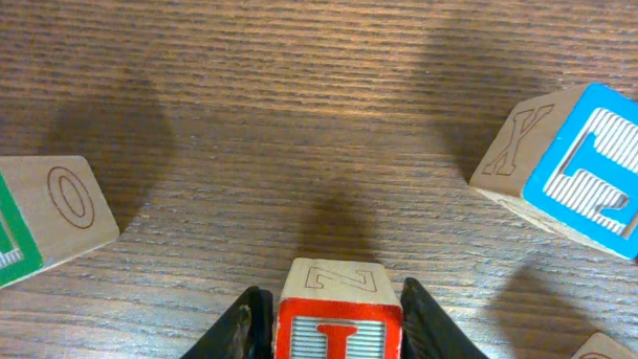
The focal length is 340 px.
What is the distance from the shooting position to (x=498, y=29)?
0.345 ft

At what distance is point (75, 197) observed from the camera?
0.10 metres

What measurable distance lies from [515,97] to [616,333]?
0.275 ft

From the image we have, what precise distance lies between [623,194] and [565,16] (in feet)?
0.20

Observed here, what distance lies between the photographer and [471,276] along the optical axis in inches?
4.35

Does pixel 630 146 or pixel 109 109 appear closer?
pixel 630 146

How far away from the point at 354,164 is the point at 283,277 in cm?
4.5

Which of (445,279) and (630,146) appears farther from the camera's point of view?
(445,279)

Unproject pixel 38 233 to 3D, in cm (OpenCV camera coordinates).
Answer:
(-7.2, 1.4, 8.7)

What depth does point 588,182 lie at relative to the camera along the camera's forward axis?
0.246ft

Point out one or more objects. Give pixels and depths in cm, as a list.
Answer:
- blue cube (600,174): 7.5 cm
- green-edged cube (29,230): 8.5 cm

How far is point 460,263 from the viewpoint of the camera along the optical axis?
0.11m

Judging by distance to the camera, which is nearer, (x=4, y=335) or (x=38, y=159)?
(x=38, y=159)

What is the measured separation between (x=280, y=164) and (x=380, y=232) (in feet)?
0.13

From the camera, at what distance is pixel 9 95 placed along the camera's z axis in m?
0.12

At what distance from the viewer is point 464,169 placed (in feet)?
0.35

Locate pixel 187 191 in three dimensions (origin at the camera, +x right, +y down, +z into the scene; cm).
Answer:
(-4.4, 0.4, 11.4)

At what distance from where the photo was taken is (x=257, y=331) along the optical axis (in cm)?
7.9
